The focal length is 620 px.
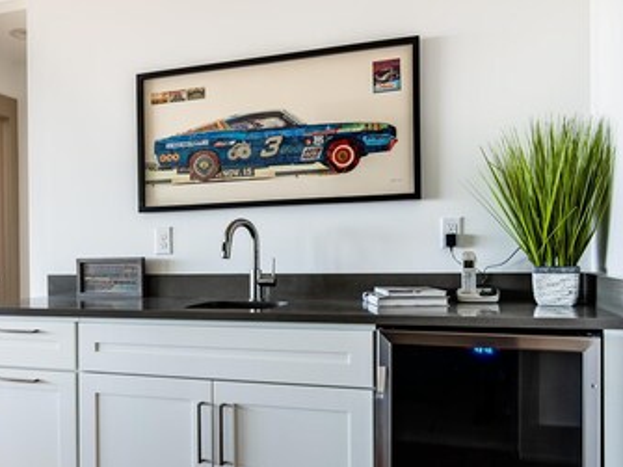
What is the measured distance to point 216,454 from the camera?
6.18ft

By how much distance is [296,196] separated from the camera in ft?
8.01

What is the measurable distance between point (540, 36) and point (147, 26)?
1.54 m

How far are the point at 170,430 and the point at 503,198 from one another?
1394 mm

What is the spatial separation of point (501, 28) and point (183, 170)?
1.29 meters

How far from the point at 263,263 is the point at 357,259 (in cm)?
38

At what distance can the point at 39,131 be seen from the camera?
2.73 metres

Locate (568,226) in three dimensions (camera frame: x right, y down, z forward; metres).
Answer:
(0.77, -0.02, 2.04)

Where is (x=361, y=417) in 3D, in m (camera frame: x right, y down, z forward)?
(0.14, 0.54, 1.81)

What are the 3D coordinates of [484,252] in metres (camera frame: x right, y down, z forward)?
(0.60, 0.07, 2.31)

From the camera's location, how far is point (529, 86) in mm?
2320

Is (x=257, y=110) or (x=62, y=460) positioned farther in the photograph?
(x=257, y=110)

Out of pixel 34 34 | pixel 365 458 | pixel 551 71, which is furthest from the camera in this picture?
pixel 34 34

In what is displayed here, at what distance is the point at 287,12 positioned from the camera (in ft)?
8.26

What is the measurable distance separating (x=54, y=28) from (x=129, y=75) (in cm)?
46

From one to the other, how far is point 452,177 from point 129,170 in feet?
4.37

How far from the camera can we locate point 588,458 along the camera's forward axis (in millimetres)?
1698

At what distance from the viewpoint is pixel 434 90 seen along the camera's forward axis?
2.38 m

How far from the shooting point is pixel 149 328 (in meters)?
1.97

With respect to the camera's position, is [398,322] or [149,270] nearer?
[398,322]

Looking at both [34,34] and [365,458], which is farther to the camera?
[34,34]

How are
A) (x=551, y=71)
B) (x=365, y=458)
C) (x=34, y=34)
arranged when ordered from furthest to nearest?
1. (x=34, y=34)
2. (x=551, y=71)
3. (x=365, y=458)

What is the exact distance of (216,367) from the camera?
1907 mm
